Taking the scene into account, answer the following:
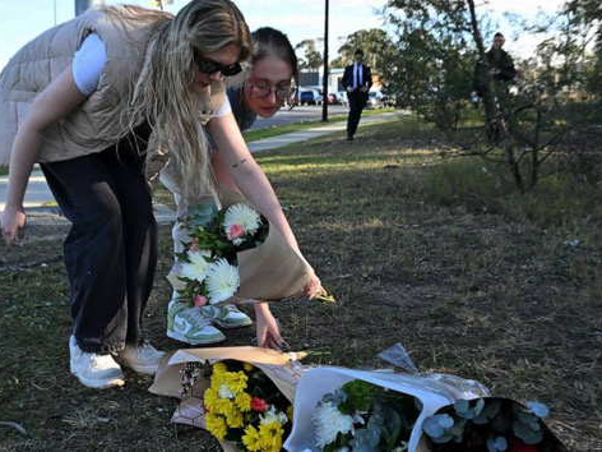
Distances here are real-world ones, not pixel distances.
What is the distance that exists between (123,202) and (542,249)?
275 centimetres

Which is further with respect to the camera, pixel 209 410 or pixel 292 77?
pixel 292 77

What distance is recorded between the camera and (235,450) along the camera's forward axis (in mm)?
2081

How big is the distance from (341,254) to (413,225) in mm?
1034

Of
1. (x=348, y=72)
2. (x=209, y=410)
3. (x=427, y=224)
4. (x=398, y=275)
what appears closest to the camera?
(x=209, y=410)

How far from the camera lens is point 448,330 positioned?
3.08 meters

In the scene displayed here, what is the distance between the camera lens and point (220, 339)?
3.03 meters

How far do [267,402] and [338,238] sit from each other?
2.76 metres

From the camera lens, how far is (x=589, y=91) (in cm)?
524

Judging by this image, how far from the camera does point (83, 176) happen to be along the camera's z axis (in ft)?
8.21

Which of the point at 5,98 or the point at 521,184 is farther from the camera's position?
the point at 521,184

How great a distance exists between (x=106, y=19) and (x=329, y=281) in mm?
1967

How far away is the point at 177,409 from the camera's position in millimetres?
2326

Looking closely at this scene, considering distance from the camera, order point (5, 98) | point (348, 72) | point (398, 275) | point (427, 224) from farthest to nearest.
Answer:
point (348, 72)
point (427, 224)
point (398, 275)
point (5, 98)

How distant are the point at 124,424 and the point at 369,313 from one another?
138 centimetres

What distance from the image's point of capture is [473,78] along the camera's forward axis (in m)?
5.65

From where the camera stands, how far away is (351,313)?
3324 mm

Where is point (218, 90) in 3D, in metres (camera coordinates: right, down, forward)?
(-0.30, -0.50, 2.55)

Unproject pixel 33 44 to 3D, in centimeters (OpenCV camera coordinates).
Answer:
(-98, -67, 259)

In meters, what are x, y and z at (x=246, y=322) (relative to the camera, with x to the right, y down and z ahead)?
(-0.26, 0.46, 3.29)

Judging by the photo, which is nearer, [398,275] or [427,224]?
[398,275]

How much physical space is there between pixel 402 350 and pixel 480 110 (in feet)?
12.1

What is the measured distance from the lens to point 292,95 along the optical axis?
2863 mm
